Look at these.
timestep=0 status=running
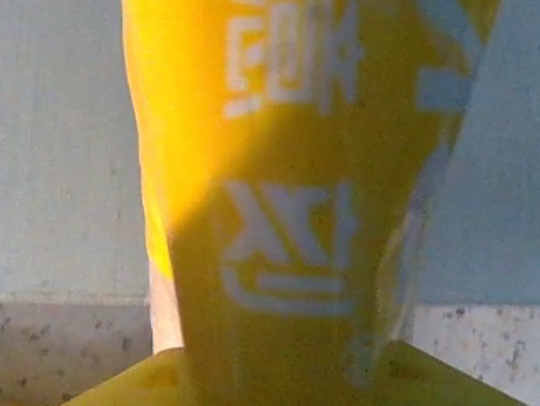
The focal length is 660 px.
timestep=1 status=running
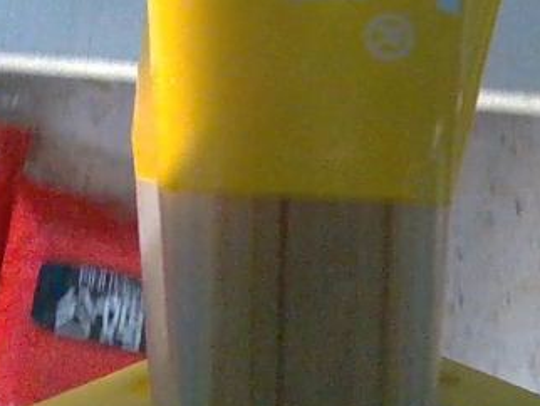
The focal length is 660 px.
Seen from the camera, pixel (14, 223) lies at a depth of 19.4cm.
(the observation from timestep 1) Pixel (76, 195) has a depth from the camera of 19.7cm.
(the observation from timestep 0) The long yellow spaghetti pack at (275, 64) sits 5.5cm from the camera.
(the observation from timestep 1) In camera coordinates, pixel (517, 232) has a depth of 20.1cm.
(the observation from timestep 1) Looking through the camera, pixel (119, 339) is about 18.2cm away.
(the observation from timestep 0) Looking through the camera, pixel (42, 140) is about 13.4cm away.
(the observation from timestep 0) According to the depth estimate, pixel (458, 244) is 13.8cm from the camera.
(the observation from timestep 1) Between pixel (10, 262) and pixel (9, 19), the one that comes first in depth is pixel (9, 19).
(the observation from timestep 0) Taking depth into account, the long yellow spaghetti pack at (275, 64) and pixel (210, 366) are 2.8cm apart.
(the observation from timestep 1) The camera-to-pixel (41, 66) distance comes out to 15.7cm.
